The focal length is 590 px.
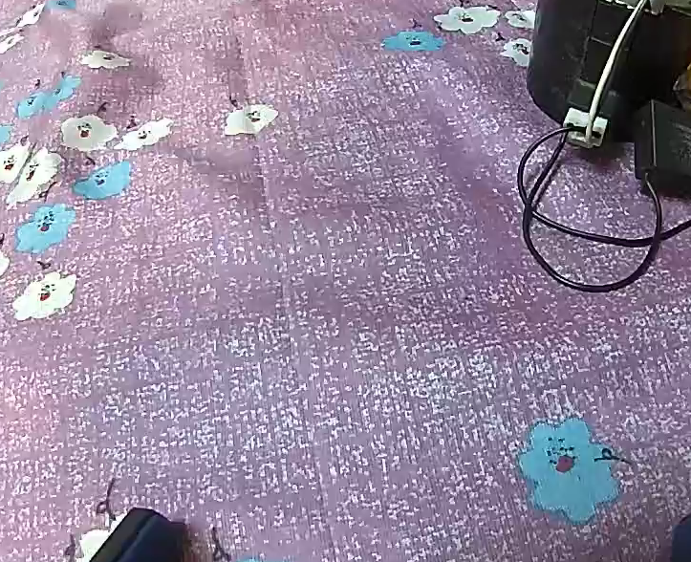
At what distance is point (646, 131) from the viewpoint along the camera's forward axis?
15.0cm

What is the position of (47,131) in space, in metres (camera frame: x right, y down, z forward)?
(-0.119, -0.061, 0.207)

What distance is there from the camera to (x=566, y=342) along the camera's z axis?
0.424ft

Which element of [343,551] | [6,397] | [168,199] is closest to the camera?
[343,551]

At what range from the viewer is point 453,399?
0.407 feet

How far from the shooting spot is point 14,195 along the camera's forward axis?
0.190 metres

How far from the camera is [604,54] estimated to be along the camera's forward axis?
0.151m

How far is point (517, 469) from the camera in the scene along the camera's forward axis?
112 millimetres

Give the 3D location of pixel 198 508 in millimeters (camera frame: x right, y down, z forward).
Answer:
(-32, 47, 115)

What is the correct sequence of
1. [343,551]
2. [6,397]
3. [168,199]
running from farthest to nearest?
[168,199], [6,397], [343,551]

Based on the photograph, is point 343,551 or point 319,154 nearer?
point 343,551

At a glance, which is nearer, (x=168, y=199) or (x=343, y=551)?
(x=343, y=551)

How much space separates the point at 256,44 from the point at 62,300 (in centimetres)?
13.3

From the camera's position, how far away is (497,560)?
101 millimetres

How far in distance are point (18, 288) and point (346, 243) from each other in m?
0.102

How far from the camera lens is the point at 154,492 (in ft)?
0.388

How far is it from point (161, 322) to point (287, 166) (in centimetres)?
6.2

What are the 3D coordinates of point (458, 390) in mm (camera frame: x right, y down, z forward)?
(24, 24, 125)

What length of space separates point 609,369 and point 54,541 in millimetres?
134

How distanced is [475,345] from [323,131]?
0.091 metres

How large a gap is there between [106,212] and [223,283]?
0.181 ft

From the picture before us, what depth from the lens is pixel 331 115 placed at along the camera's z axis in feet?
0.626

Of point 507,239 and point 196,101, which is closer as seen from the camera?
point 507,239
